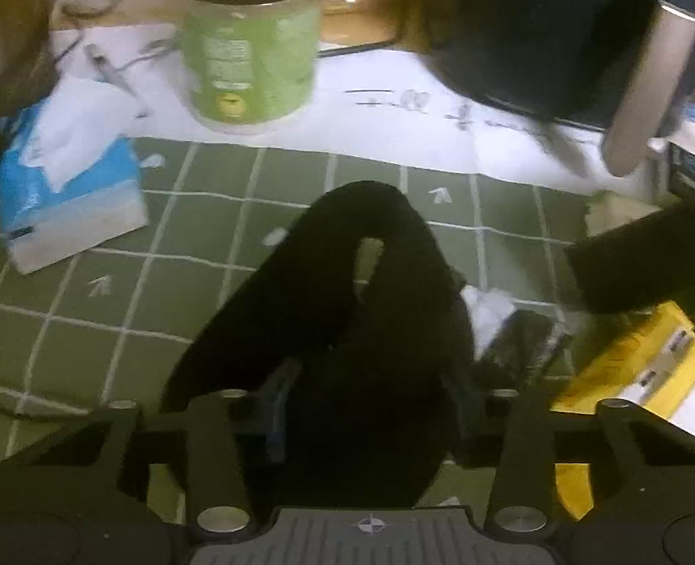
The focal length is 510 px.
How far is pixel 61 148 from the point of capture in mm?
266

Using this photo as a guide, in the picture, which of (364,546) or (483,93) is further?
(483,93)

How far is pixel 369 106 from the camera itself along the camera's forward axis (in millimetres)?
368

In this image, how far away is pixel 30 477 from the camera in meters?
0.06

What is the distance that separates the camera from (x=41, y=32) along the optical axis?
299 mm

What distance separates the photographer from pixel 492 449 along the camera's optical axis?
9.1 cm

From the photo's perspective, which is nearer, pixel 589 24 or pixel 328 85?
pixel 589 24

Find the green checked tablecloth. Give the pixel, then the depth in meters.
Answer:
[91,318], 0.250 meters

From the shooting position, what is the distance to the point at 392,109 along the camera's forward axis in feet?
1.21

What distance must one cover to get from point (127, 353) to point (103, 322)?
0.078 feet

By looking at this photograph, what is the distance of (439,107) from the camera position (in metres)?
0.38

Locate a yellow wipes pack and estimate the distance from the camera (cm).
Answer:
[660,386], 20.7 cm

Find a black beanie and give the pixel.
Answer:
(348, 278)

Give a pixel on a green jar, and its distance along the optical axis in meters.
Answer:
(250,47), 0.286 meters

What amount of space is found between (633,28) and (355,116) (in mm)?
215

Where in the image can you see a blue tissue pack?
(64, 183)

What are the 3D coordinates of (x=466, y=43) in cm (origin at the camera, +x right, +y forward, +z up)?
(9.0, 34.8, 18.3)

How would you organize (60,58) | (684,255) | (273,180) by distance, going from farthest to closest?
(60,58)
(273,180)
(684,255)

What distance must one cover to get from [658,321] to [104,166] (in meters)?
0.32

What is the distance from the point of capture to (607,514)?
56mm

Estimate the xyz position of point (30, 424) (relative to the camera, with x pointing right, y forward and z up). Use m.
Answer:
(-0.162, 0.214, -0.074)

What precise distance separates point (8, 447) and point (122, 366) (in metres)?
0.08
